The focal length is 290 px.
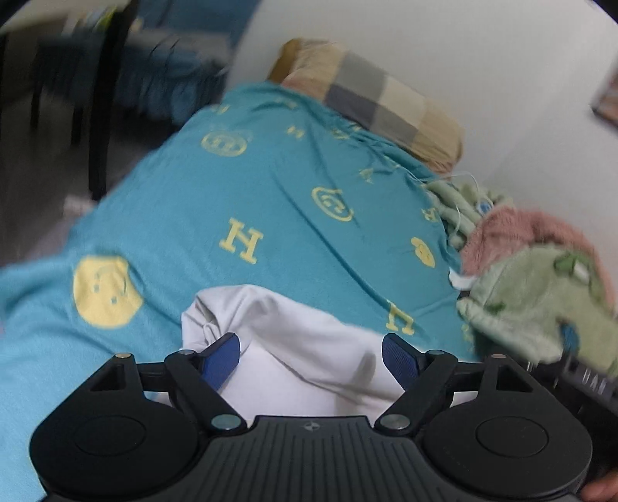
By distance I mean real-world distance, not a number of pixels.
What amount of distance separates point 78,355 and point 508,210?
799 millimetres

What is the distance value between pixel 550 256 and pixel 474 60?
1031mm

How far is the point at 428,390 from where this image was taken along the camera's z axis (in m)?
0.074

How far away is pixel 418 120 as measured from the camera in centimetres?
87.2

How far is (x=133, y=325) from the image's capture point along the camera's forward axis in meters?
0.189

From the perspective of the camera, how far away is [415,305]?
1.215ft

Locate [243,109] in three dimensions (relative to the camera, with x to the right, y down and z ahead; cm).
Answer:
(-14.8, -34.4, 54.2)

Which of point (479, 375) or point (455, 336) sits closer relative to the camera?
point (479, 375)

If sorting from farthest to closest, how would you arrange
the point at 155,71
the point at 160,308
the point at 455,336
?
1. the point at 155,71
2. the point at 455,336
3. the point at 160,308

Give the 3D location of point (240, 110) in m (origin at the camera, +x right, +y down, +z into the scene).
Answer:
(-0.152, -0.337, 0.534)

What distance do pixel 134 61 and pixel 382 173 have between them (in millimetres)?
844

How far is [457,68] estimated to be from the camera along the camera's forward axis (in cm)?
90.2

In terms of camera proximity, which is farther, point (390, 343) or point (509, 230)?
point (509, 230)

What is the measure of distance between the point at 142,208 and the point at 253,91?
0.574 m

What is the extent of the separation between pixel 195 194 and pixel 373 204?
312 millimetres

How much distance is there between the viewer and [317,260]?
0.340 metres

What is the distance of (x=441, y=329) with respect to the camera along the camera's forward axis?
370 mm

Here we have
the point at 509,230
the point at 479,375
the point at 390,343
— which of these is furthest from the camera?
the point at 509,230

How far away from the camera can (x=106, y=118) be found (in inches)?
21.27

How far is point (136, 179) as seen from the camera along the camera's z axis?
12.36 inches

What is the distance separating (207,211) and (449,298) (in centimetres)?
38.2

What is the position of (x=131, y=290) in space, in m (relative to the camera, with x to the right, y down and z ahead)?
(-0.148, 0.018, 0.204)

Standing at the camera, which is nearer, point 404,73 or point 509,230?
point 509,230
